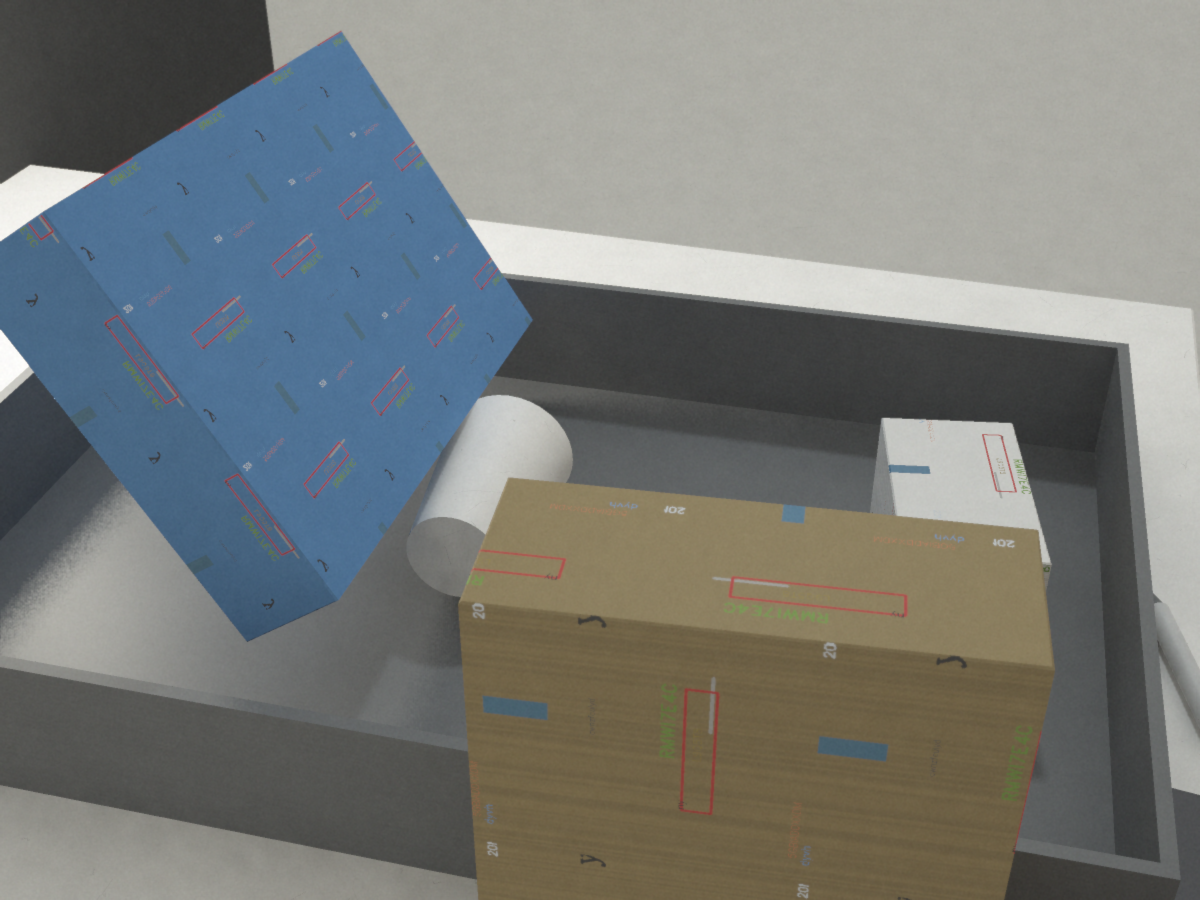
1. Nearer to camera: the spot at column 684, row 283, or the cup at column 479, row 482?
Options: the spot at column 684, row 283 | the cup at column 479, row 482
the cup at column 479, row 482
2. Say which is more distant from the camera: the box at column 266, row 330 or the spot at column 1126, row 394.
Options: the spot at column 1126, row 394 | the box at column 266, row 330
the spot at column 1126, row 394
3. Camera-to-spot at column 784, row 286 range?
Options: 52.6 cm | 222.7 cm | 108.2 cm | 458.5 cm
108.2 cm
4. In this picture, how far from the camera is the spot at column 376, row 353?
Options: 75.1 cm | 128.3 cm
75.1 cm
